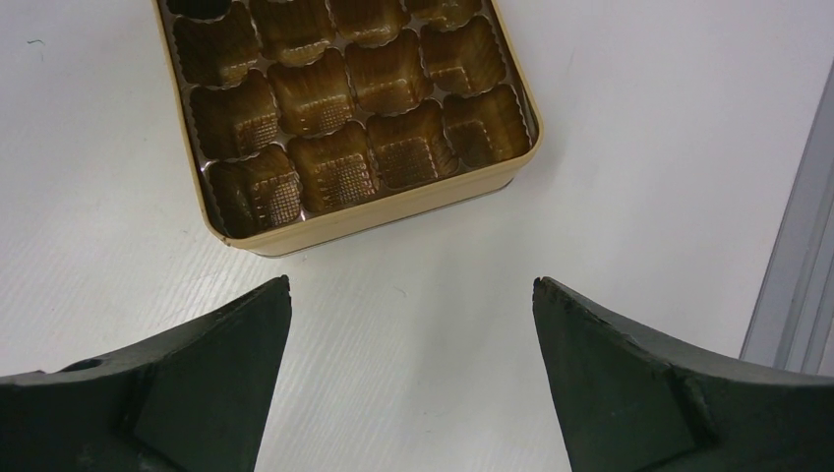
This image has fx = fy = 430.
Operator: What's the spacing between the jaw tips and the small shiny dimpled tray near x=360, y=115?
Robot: 11.1 cm
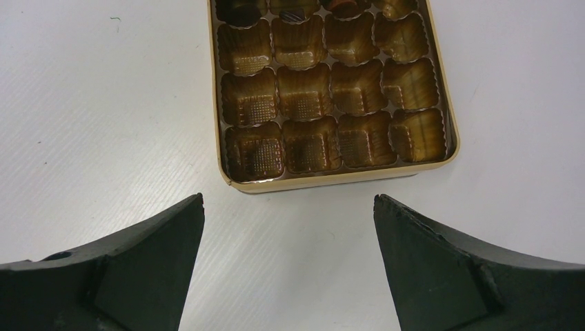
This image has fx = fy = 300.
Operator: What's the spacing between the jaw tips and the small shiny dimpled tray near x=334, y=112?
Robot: 10.0 cm
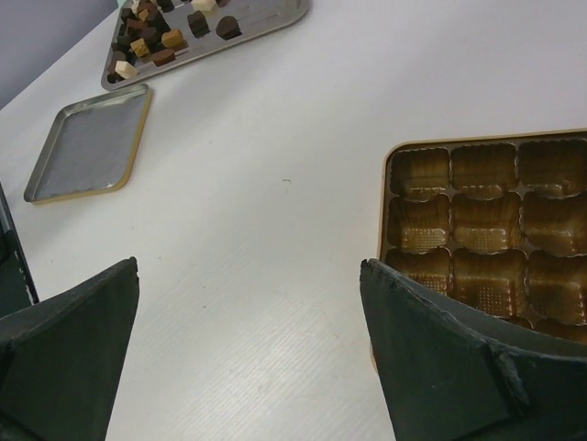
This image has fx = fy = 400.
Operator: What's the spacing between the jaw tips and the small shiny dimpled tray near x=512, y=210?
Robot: 21.9 cm
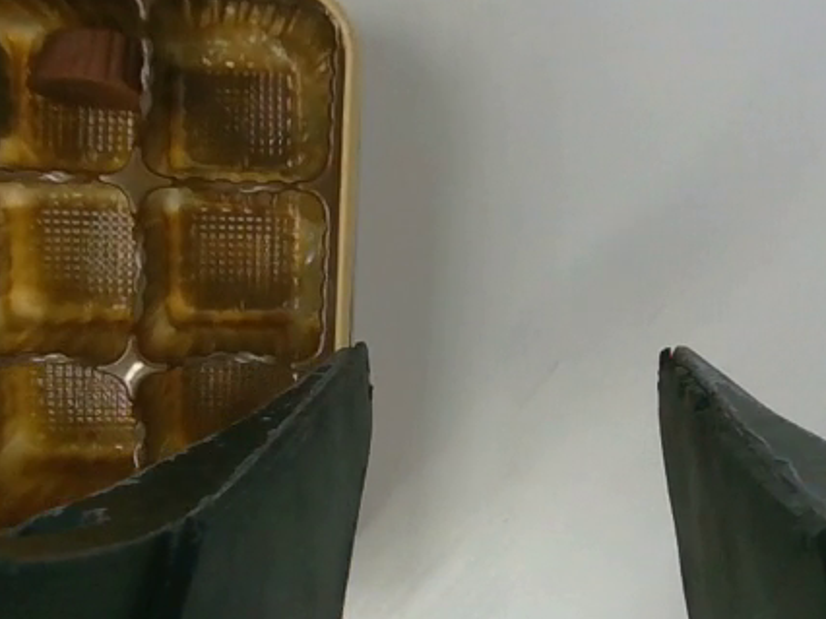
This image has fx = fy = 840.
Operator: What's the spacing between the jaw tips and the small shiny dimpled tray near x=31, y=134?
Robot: 14.1 cm
